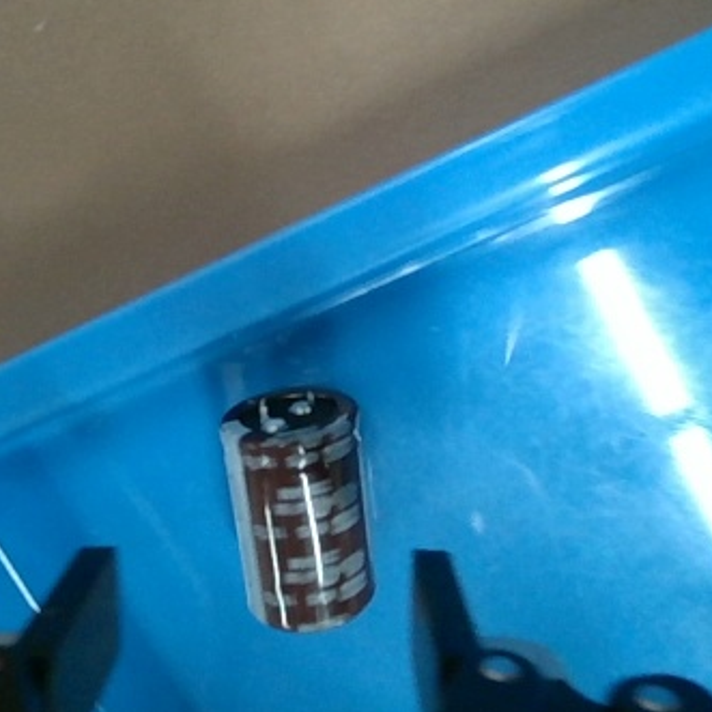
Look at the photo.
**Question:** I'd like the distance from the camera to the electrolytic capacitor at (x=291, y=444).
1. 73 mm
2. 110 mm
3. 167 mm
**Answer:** 3

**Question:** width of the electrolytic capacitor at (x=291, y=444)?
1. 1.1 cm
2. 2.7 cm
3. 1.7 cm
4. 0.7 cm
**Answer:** 2

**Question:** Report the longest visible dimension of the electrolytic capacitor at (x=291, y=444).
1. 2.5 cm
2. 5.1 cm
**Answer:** 2

